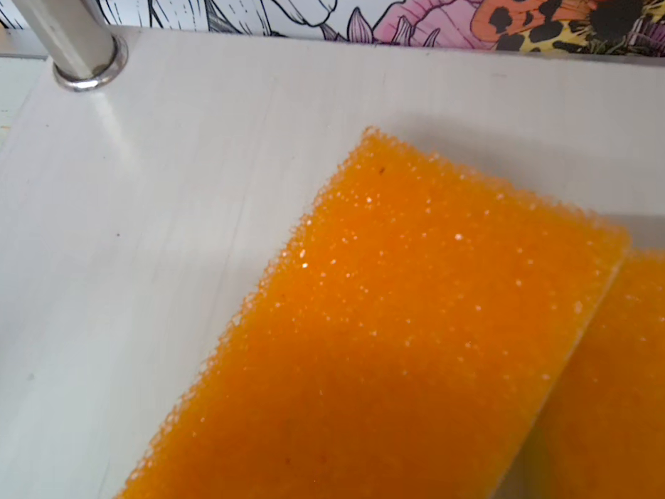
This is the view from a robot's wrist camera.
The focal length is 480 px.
The image puts pixel [267, 352] at a depth of 113 mm.
The distance from pixel [462, 182] to the orange sponge near [355, 379] is 56 mm.
The orange sponge near [355, 379] sits 109 mm from the camera.
Measured from the camera, the closer of pixel [240, 72] and pixel [624, 442] is pixel [624, 442].
Pixel [539, 250] appears at a camera distance of 120 mm.
